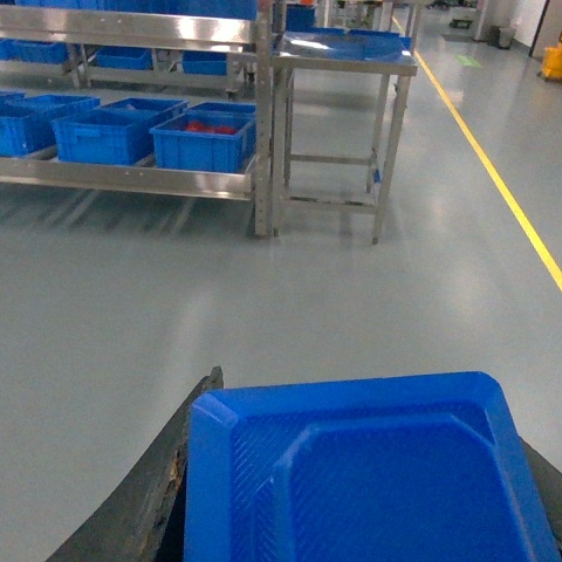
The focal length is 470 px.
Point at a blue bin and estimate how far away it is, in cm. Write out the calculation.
Pixel: (385, 468)
Endpoints: (189, 467), (528, 467)
Apparent span = 528 - 189 = 339 px
Physical span ~ 4.7 cm
Distance from the camera = focal length * physical span / apparent span = 470 * 4.7 / 339 = 6.5 cm
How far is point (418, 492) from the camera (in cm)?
6.3
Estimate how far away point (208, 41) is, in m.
1.571
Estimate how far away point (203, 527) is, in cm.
6.1
